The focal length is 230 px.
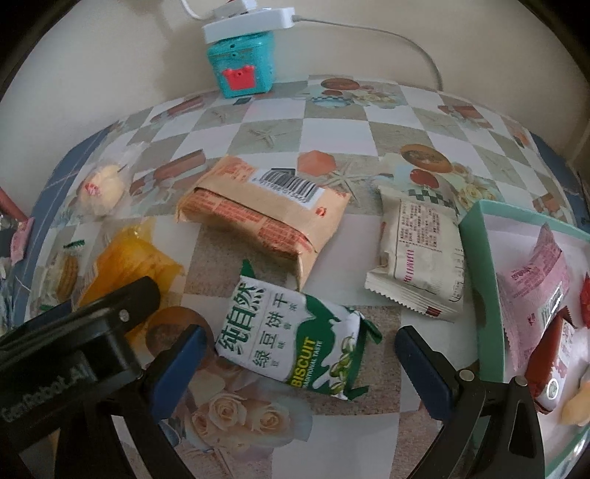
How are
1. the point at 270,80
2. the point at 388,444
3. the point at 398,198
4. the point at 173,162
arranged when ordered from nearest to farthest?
the point at 388,444 → the point at 398,198 → the point at 173,162 → the point at 270,80

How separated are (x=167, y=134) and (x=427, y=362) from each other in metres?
0.332

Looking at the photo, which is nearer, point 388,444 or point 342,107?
point 388,444

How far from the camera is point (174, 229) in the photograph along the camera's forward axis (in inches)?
6.01

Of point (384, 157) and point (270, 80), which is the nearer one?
point (384, 157)

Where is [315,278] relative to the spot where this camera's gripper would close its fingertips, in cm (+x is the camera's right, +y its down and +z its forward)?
(0.8, -2.6, 0.0)

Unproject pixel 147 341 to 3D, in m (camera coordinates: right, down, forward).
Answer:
(-0.100, 0.054, 0.118)

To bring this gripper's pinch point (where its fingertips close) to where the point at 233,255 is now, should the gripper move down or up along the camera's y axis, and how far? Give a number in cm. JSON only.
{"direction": "up", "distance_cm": 3.9}

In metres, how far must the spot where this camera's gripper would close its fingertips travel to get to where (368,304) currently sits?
0.041

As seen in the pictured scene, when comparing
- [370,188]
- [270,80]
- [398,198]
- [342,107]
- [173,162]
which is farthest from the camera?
[270,80]

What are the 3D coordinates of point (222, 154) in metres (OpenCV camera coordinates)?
(-0.070, -0.097, 0.185)

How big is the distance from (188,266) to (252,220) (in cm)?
6.2

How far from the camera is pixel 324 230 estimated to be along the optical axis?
11.9 centimetres

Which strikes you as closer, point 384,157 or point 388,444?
point 388,444

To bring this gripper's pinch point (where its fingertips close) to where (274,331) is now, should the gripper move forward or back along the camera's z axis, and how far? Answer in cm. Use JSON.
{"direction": "back", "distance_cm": 3.4}

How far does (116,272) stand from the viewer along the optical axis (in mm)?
98

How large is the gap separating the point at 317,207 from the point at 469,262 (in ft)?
0.358

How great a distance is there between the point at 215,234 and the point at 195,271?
0.029 metres

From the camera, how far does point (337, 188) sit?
157 mm

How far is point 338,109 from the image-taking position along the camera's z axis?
209 millimetres

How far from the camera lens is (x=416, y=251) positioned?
0.113m

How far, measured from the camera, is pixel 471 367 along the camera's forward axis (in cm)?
9.8

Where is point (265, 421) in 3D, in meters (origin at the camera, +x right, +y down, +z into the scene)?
(-0.018, 0.086, 0.097)

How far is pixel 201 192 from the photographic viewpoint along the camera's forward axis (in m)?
0.126

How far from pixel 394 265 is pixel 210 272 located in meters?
0.109

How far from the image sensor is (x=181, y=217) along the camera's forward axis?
5.24 inches
